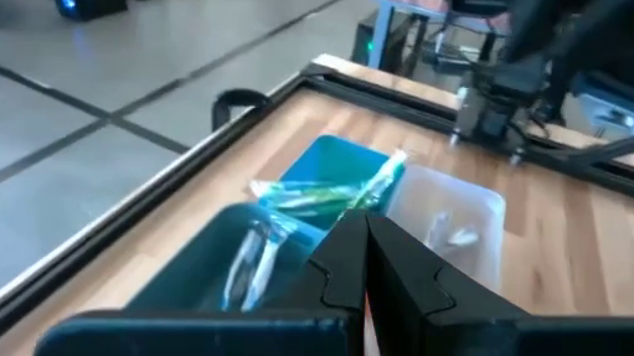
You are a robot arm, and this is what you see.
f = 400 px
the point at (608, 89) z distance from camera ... 188.6 centimeters
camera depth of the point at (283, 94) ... 74.5 centimeters
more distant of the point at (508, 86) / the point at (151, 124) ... the point at (151, 124)
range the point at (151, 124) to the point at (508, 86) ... 190.2 centimeters
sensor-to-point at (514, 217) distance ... 57.1 centimeters
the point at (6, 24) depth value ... 288.2 centimeters
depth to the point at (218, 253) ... 41.3 centimeters
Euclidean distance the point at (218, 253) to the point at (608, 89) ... 217.2 centimeters
